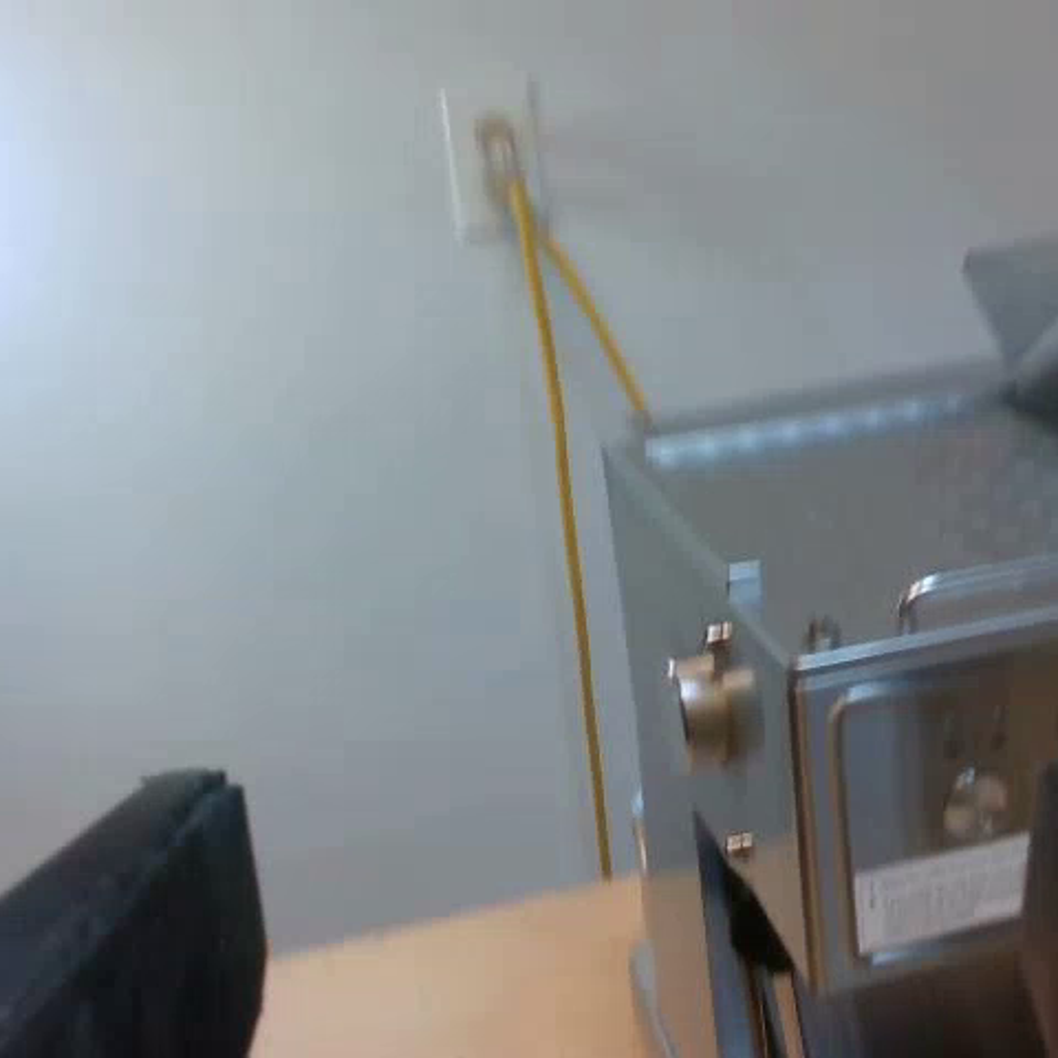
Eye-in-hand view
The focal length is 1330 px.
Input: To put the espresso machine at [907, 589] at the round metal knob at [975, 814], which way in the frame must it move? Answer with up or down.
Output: down
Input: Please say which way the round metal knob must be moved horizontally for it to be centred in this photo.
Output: left
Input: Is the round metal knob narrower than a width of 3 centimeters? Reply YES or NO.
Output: YES
